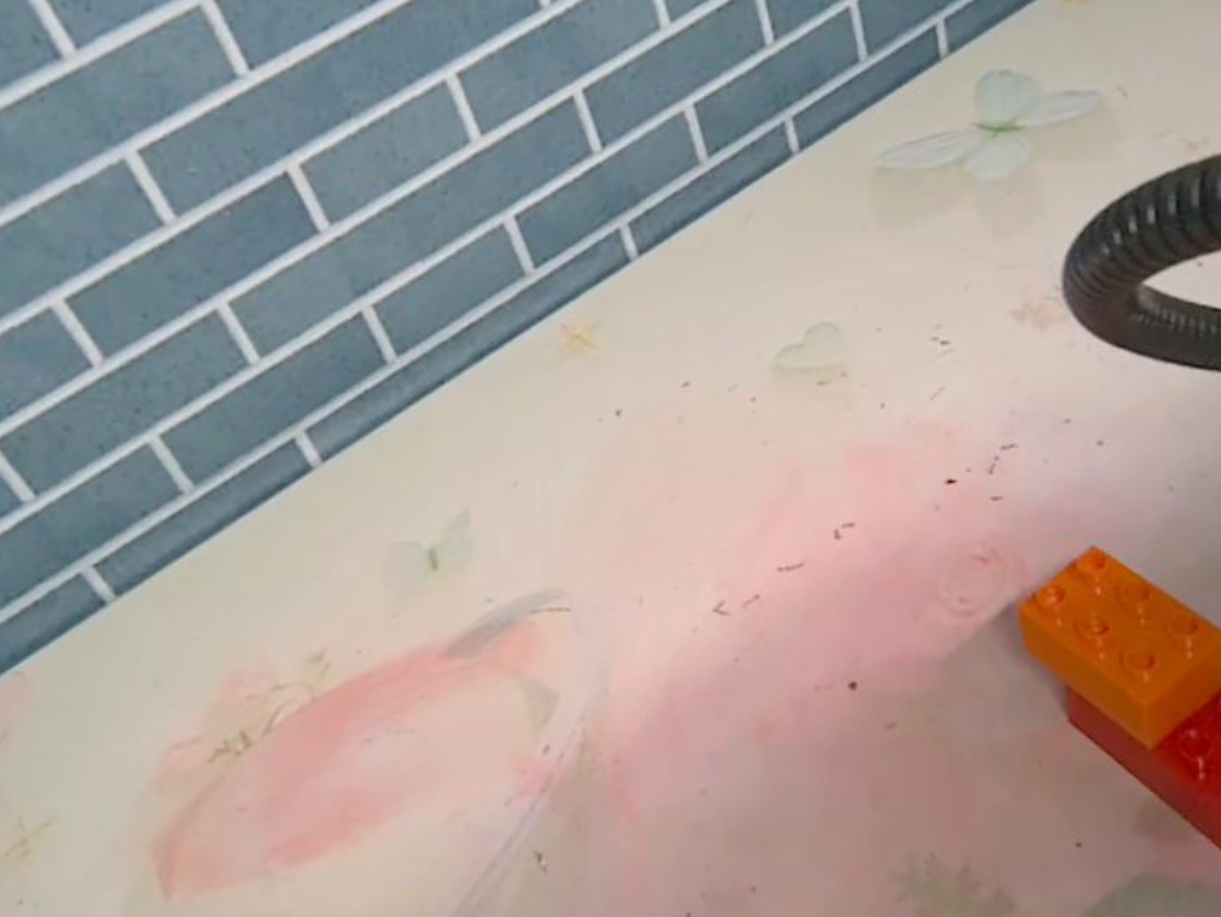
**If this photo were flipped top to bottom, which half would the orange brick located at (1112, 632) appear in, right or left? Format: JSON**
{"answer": "right"}

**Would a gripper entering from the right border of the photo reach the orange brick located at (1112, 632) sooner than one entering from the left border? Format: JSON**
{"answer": "yes"}

